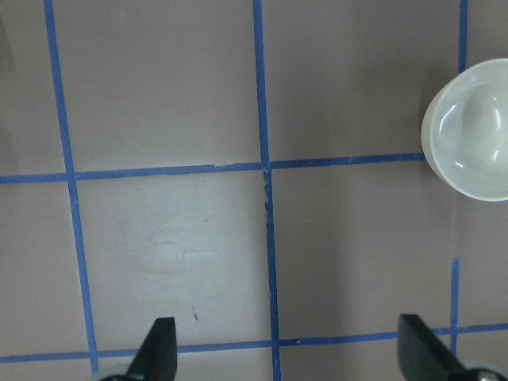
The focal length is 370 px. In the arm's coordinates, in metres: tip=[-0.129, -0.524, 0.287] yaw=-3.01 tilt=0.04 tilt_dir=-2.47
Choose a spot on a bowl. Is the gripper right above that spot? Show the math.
Bowl: pixel (471, 130)
Where the gripper would land: (259, 215)
Error right in the picture ≈ 0.263 m
Error up in the picture ≈ 0.100 m
Picture right, in the arm's axes = (cos(yaw), sin(yaw)) = (cos(-3.01), sin(-3.01)) = (-0.991, -0.131)
Picture up, in the arm's axes = (-sin(yaw), cos(yaw)) = (0.131, -0.991)
Move = error right × picture right + error up × picture up = 0.263 × (-0.991, -0.131) + 0.100 × (0.131, -0.991) = (-0.248, -0.134) m
Target = tip + move = (-0.129, -0.524) + (-0.248, -0.134) = (-0.377, -0.658) m
Length of the move = √((-0.248)² + (-0.134)²) = 0.282 m
Lined up (within 0.02 m)? 0.282 ≥ 0.02, so no
